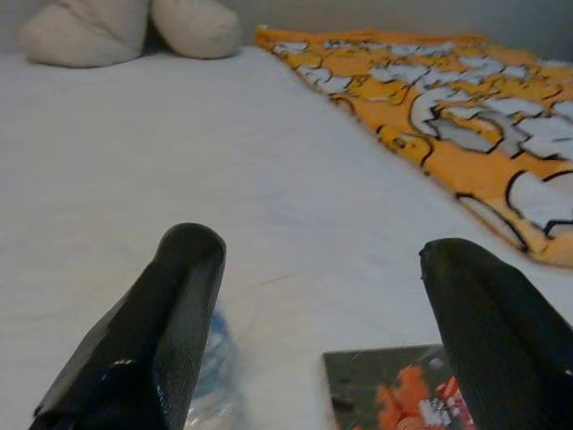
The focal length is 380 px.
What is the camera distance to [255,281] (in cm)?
31.7

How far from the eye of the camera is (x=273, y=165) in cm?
48.6

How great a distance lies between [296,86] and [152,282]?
73.2 cm

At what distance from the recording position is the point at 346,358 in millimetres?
252

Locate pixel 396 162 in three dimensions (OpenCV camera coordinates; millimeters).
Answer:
(150, -71, 508)

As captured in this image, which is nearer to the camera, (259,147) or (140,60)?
(259,147)

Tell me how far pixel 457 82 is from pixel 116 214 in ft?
2.39

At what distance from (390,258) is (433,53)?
86.3 cm

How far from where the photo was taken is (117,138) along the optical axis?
524 mm

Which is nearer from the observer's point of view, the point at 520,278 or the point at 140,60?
the point at 520,278

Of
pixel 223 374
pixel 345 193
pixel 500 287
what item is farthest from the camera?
pixel 345 193

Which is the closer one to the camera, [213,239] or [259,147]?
[213,239]

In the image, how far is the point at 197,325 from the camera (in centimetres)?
8.1

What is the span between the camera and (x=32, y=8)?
0.85m

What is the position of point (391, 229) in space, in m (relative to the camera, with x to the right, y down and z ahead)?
(0.108, 0.015, 0.385)

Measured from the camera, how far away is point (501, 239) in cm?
37.5

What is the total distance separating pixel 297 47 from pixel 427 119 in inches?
19.15

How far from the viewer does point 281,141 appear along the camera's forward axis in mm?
548

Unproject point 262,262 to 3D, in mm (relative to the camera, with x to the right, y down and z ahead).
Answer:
(-21, 42, 338)

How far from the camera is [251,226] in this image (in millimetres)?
380

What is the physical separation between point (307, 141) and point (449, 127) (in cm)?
21.5

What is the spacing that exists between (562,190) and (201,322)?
471mm

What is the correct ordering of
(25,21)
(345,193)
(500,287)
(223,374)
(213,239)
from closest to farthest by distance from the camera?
(500,287), (213,239), (223,374), (345,193), (25,21)
